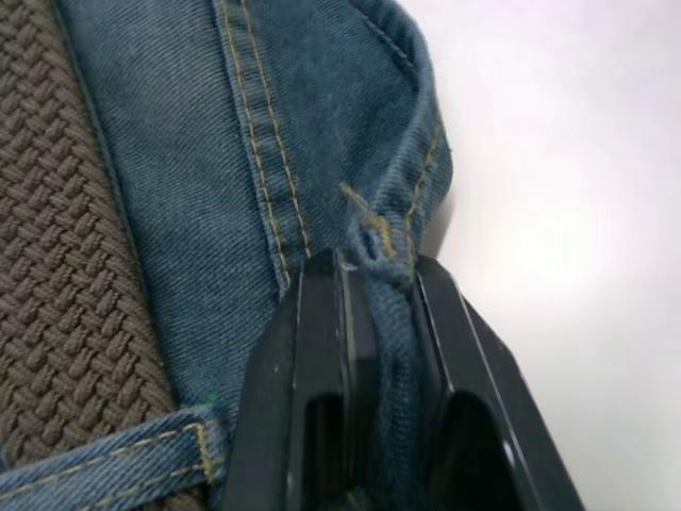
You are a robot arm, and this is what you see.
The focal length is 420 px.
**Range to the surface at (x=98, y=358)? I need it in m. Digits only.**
0.087

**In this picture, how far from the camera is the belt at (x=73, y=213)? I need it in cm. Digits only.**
9.7

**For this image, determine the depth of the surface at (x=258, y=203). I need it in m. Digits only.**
0.102

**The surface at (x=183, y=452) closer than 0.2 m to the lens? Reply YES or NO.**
YES

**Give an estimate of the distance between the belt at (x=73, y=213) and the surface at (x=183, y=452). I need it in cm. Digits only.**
6.0

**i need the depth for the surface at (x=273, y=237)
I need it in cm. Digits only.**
9.9

